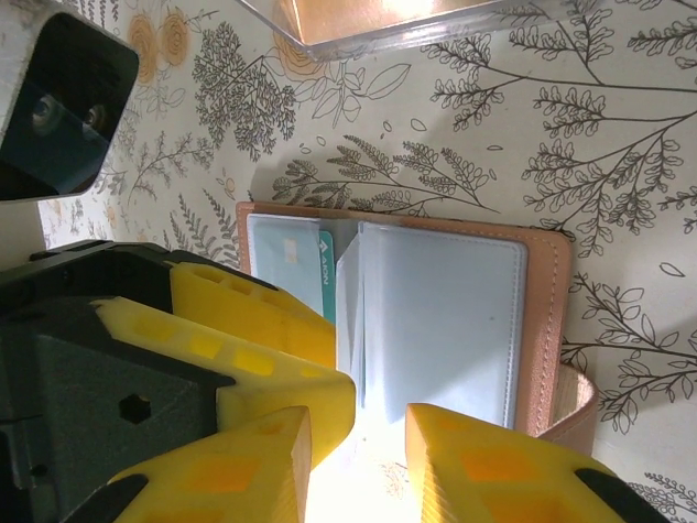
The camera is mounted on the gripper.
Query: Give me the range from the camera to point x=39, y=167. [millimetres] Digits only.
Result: 105
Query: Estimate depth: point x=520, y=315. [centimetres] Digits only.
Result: 12.9
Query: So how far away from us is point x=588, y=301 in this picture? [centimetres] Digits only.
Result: 12.4
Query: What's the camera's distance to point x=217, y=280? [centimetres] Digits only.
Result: 14.7
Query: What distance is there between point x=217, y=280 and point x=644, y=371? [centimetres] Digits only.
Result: 13.3
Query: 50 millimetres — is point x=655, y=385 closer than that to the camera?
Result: Nope.
